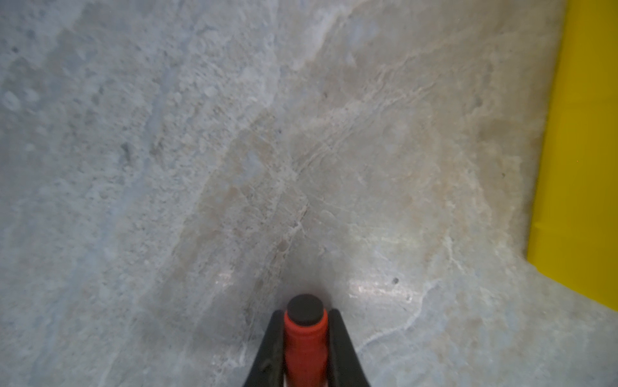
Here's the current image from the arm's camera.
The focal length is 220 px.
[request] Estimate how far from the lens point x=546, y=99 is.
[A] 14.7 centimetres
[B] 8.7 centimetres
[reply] B
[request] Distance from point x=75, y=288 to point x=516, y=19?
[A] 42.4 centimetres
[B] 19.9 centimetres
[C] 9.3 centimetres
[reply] B
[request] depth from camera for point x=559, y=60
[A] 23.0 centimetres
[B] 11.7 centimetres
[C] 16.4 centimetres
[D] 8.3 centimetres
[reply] D
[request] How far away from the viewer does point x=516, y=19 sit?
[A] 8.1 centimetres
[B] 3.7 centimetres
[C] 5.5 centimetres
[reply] A
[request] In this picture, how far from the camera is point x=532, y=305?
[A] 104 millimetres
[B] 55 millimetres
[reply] A
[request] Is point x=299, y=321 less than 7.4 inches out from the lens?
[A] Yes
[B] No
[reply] A
